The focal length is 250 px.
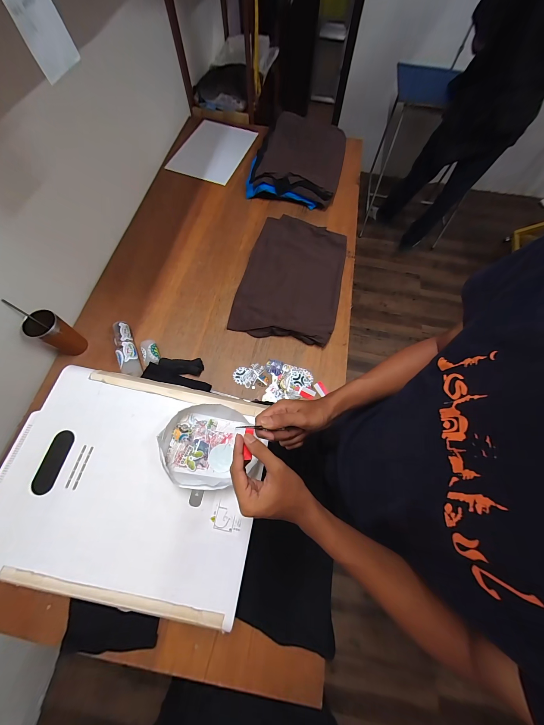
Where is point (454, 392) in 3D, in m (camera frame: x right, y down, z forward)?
(0.210, 0.034, 0.288)

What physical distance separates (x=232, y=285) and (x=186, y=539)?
2.447 feet

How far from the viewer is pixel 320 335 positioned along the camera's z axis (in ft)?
2.639

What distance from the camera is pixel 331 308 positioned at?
0.890 meters

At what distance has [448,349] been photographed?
31.5 cm

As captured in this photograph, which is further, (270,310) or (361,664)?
(361,664)

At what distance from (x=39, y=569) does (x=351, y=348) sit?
5.427 ft

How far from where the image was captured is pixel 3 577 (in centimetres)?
44.8

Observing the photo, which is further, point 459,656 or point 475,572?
point 459,656

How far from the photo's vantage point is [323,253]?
955mm

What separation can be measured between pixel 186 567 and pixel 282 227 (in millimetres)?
1055

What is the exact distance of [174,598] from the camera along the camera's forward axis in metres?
0.445

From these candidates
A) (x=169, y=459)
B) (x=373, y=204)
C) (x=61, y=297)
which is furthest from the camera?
(x=373, y=204)

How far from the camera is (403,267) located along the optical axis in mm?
2052

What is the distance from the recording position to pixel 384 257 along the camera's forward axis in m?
2.097

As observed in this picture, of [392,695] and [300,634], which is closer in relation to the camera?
[300,634]

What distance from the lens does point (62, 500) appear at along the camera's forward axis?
490mm

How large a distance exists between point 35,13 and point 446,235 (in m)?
2.670

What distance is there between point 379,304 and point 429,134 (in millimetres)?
1123

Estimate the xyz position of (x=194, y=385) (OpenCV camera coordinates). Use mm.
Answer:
(-234, 69, 752)

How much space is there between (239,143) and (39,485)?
5.286ft

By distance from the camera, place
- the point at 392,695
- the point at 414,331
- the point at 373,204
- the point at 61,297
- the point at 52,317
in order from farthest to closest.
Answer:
the point at 373,204
the point at 414,331
the point at 392,695
the point at 61,297
the point at 52,317

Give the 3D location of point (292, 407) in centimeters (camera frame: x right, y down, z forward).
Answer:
(3.3, 7.2, 40.0)
